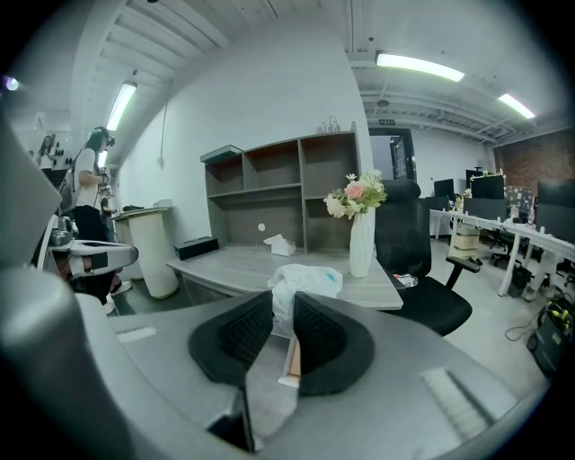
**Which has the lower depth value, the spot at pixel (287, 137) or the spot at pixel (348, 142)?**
The spot at pixel (348, 142)

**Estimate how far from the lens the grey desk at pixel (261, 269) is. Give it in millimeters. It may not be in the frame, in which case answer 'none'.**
533 mm

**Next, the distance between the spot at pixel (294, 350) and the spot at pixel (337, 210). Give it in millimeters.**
444 mm

